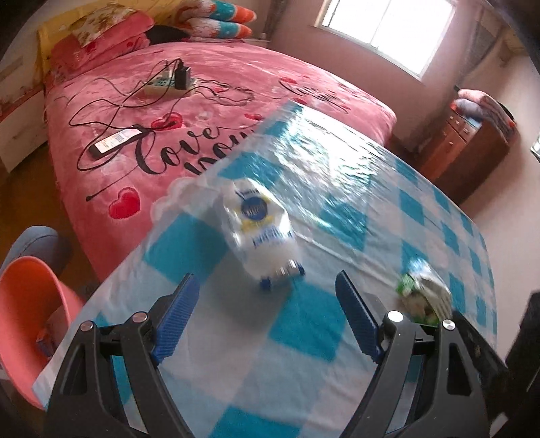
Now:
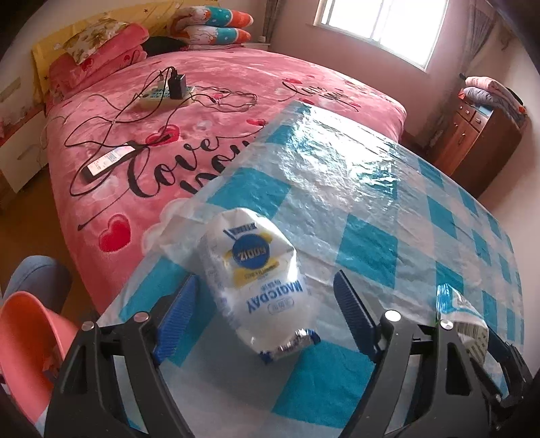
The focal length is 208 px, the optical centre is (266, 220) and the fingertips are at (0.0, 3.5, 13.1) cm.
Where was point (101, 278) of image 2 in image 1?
[110, 242]
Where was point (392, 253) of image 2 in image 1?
[362, 226]
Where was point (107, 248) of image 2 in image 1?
[117, 215]
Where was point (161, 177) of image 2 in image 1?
[167, 158]
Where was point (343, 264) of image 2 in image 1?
[323, 229]
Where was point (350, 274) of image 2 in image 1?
[328, 236]
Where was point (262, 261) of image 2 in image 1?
[263, 215]
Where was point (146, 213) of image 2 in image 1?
[154, 187]
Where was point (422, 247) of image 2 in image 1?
[389, 226]
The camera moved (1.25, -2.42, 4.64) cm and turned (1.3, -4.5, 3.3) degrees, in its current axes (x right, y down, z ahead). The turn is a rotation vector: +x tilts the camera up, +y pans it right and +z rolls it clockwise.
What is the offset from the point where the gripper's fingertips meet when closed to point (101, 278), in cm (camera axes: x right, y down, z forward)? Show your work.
Match in image 1: (110, 242)
Lens distortion: too large to triangulate
Estimated depth ≈ 18.4 cm
Right of the camera ≈ -20.1 cm
Down from the camera ≈ 7.0 cm
Offset = (right, down, depth) - fingertips = (-20.1, 7.0, 18.4) - (0.0, 3.5, 13.1) = (-20.1, 3.5, 5.3) cm
If I closed now, would that point be between the fingertips? no
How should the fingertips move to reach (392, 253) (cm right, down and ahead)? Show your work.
Match in image 1: (362, 226)
Lens distortion: too large to triangulate
Estimated depth ≈ 15.7 cm
Right of the camera ≈ 11.0 cm
Down from the camera ≈ 2.9 cm
Offset = (right, down, depth) - fingertips = (11.0, 2.9, 15.7) - (0.0, 3.5, 13.1) = (11.0, -0.6, 2.6) cm
If I closed now, would that point be between the fingertips? no
